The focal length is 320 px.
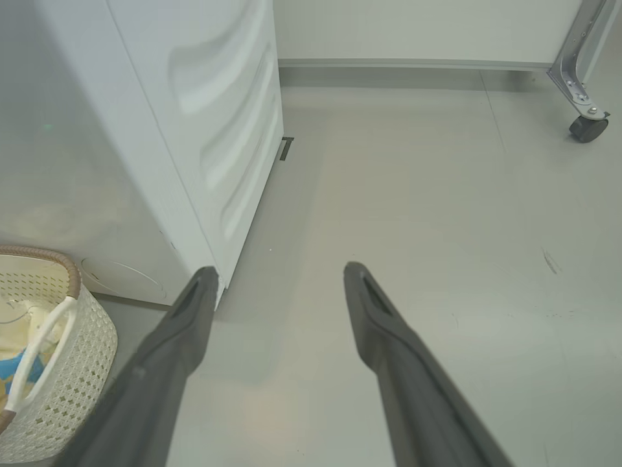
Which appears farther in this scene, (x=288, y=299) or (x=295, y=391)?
(x=288, y=299)

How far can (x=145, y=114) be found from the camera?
239 mm

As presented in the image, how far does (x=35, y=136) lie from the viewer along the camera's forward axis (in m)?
0.213

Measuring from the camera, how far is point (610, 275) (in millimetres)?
499

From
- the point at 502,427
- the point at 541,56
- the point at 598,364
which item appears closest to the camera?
the point at 502,427

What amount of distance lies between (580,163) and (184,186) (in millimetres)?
750

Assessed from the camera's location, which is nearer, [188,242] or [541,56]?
[188,242]

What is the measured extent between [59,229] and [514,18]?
0.930 metres

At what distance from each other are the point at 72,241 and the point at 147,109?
7.65 inches

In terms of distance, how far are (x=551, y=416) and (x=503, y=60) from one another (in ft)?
2.469

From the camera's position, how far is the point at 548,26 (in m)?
0.714

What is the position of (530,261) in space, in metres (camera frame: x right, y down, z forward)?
(0.339, 0.044, 0.518)

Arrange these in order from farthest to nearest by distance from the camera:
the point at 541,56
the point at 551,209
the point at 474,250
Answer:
the point at 541,56, the point at 551,209, the point at 474,250

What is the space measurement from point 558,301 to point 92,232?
0.606 meters

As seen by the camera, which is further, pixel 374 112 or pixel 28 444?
pixel 374 112

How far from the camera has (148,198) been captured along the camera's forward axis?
25.8cm

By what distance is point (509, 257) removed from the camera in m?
0.523

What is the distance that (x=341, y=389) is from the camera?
39.7 centimetres

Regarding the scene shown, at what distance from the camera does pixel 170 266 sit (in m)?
0.342

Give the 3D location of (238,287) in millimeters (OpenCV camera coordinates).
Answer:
(-112, 83, 488)

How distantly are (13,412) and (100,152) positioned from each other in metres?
0.240

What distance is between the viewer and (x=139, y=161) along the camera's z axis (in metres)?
0.240

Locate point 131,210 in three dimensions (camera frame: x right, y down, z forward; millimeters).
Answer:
(-157, -20, 268)
